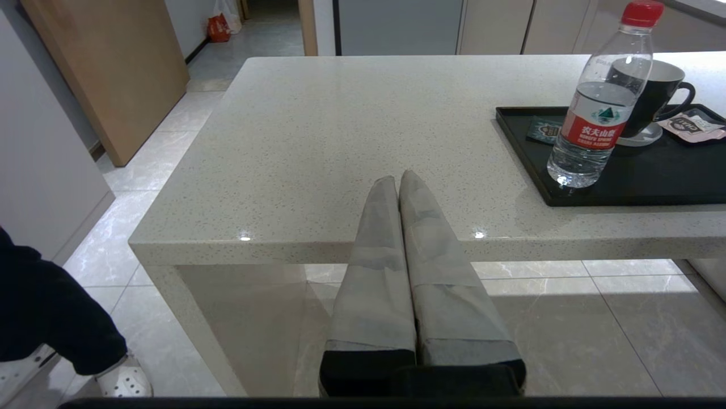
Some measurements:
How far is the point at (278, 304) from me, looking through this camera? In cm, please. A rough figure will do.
102 centimetres
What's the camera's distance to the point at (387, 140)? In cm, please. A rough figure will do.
61 centimetres
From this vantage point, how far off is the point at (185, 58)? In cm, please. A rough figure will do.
390 centimetres
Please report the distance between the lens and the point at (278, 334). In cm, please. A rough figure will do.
102 centimetres
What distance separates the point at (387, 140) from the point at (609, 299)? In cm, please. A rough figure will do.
133 centimetres
